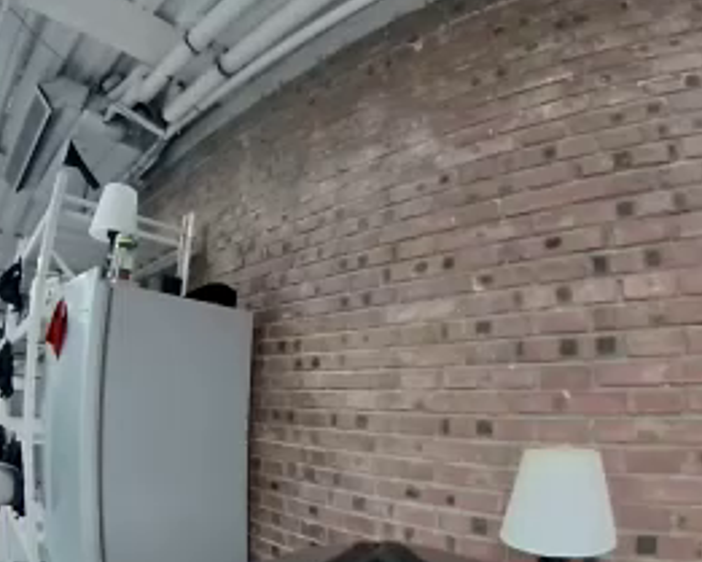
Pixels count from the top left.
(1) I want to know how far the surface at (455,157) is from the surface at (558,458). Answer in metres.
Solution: 0.822
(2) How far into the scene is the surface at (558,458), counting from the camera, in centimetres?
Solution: 61.5
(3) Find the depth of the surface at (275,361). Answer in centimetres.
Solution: 139.3
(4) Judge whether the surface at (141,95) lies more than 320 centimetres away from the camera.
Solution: no
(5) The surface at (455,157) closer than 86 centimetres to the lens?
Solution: no
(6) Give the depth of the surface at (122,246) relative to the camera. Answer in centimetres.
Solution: 117.7
